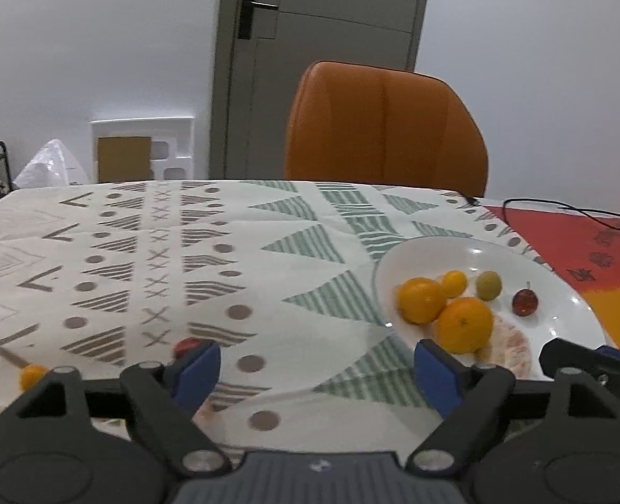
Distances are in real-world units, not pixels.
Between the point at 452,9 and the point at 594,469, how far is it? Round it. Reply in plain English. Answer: The point at 594,469 and the point at 452,9 sit about 168 cm from each other.
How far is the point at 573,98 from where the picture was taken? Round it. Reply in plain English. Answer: The distance from the camera to the point at 573,98 comes out to 82 cm.
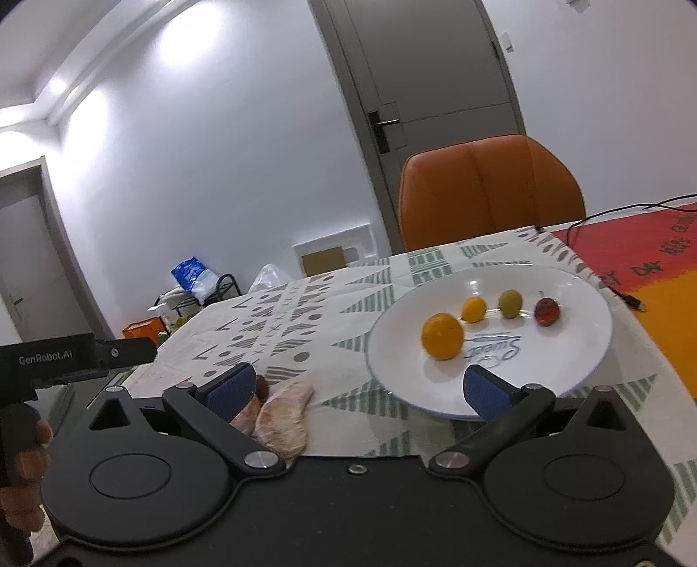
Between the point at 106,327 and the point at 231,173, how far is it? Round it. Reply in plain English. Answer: The point at 231,173 and the point at 106,327 sit about 176 cm from each other.
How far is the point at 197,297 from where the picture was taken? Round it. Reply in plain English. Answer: The distance from the camera to the point at 197,297 comes out to 180 cm.
